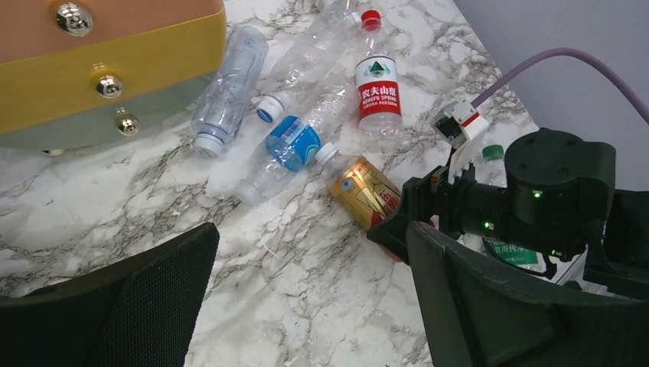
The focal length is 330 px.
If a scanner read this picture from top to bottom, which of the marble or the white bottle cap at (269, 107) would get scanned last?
the marble
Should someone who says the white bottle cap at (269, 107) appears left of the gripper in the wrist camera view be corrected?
no
